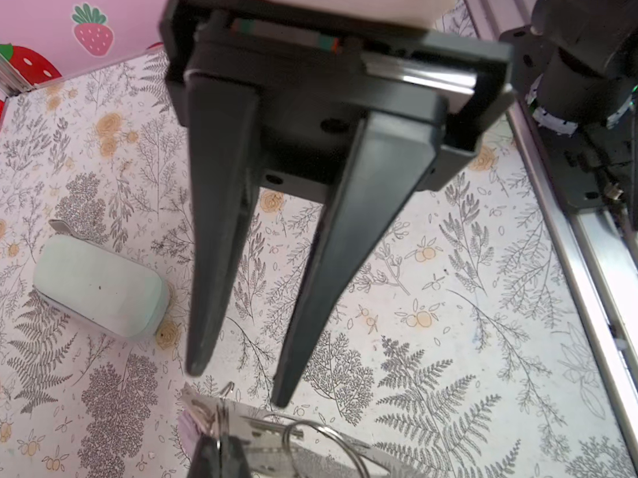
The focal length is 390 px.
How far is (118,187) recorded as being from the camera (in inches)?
18.40

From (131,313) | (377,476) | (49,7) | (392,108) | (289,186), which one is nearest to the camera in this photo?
(392,108)

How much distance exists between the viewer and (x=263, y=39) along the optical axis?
109 mm

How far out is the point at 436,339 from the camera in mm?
362

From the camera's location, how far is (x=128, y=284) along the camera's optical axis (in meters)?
0.36

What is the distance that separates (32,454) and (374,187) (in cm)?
45.2

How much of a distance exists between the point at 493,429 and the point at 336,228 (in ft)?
0.96

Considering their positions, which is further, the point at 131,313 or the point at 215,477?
the point at 131,313

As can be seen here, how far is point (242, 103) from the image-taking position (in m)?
0.10

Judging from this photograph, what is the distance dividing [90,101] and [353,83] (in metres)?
0.59

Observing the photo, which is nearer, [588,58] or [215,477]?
[215,477]

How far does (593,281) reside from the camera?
37.5cm

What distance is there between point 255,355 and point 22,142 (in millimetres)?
509

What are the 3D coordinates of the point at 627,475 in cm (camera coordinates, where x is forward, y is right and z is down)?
(32.0, 19.7, 14.7)

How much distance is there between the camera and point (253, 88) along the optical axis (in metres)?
0.11

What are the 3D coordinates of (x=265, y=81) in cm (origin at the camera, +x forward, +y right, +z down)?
(10.6, -1.6, -4.1)

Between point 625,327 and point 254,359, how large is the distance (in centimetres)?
28.7

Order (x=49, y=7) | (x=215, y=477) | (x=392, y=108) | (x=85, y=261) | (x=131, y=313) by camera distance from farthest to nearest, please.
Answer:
1. (x=49, y=7)
2. (x=85, y=261)
3. (x=131, y=313)
4. (x=392, y=108)
5. (x=215, y=477)

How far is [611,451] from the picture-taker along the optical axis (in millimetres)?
326

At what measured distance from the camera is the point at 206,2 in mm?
110

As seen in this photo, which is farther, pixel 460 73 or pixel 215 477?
pixel 460 73

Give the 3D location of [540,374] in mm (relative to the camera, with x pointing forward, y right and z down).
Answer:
(348, 160, 96)

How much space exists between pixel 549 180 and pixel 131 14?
0.59 meters
